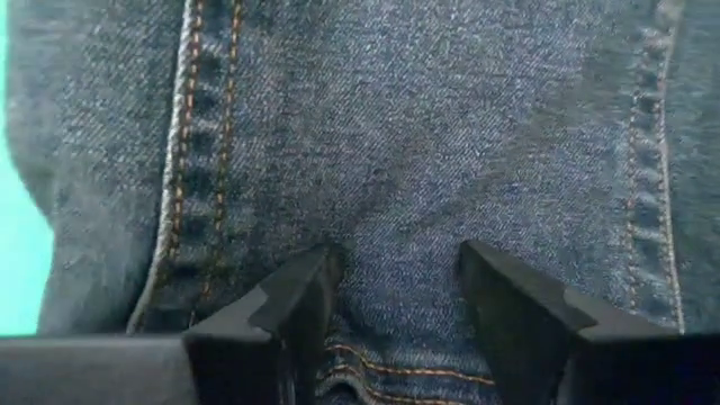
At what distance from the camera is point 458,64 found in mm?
112

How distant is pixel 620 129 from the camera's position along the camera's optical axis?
124mm

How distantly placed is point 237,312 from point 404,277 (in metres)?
0.058

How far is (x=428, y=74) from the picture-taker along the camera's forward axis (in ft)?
0.361

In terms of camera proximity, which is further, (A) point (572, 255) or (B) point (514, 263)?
(A) point (572, 255)

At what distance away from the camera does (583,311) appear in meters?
0.064

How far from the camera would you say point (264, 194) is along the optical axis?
0.102 m

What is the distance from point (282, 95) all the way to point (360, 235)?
0.151 feet

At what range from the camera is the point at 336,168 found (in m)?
0.106

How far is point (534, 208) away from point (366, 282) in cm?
6.0

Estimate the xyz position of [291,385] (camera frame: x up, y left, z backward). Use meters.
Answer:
(-0.034, 0.012, -0.067)

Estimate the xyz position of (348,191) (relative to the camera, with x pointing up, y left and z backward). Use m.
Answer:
(0.003, 0.003, -0.107)

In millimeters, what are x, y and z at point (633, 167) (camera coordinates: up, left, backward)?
(13, -95, -124)

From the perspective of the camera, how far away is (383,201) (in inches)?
4.31

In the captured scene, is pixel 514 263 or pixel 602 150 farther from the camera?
pixel 602 150

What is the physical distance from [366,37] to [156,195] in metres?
0.072

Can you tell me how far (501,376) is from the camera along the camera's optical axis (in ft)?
0.273

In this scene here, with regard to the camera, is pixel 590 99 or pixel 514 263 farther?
pixel 590 99

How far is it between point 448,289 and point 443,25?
81 millimetres

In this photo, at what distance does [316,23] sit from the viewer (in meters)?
0.104

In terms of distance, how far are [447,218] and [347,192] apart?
3.2 cm
